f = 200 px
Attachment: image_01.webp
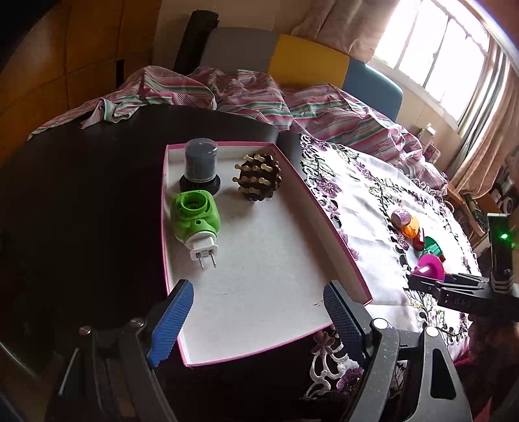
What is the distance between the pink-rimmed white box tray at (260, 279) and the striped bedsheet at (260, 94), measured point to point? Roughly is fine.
27 in
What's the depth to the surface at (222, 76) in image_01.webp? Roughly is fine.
29 in
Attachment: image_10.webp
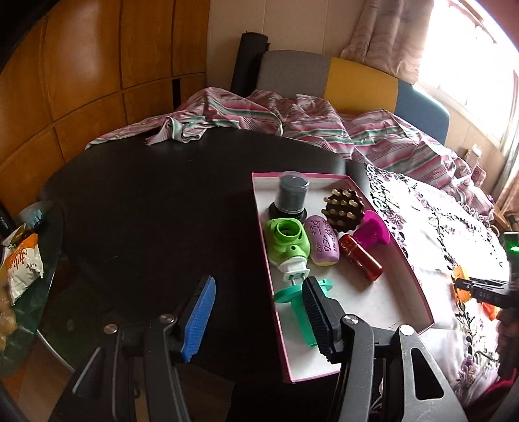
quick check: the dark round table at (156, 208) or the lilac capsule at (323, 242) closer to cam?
the lilac capsule
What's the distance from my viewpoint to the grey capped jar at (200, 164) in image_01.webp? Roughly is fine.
9 in
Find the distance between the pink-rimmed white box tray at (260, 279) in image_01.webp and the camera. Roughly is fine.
8 in
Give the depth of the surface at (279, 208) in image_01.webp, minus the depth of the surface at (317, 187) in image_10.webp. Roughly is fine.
-3 in
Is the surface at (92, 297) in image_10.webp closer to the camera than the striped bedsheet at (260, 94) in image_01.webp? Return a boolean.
true
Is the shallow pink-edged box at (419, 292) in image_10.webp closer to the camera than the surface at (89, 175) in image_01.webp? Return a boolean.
true
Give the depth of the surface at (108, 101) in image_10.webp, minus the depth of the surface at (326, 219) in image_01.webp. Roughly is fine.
13 in
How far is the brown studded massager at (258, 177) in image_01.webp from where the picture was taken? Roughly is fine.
10 in
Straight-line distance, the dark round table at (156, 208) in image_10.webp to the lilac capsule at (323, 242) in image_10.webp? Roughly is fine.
10 in
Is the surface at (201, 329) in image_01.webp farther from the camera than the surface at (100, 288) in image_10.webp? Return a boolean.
false
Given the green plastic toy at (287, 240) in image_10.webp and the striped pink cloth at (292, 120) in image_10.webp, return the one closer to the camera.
the green plastic toy
